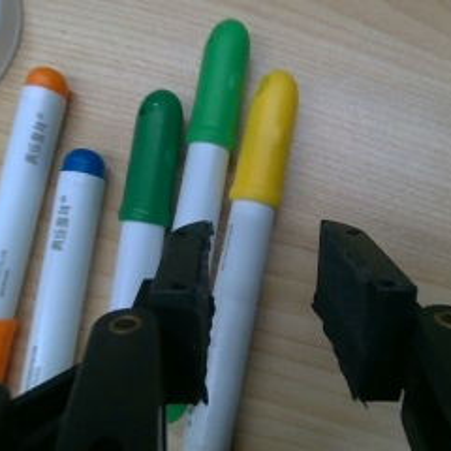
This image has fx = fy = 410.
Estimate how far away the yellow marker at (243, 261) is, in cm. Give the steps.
Physical size ≈ 1.4 cm
Edge pixels: (221, 257), (264, 265)
Size in pixels = √((264 - 221)² + (265 - 257)²) = 44 px
Depth = focal length × physical size / size in pixels = 410 × 1.4 / 44 = 13.0 cm
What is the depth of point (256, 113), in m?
0.135
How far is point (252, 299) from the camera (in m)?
0.130
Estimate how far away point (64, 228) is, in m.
0.133
